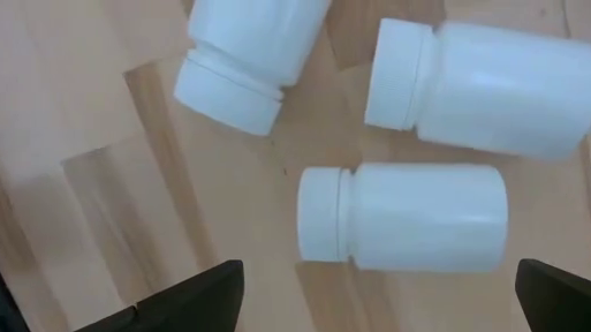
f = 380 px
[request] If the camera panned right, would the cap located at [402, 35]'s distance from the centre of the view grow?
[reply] No
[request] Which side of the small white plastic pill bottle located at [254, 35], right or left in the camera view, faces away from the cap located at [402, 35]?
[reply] Left
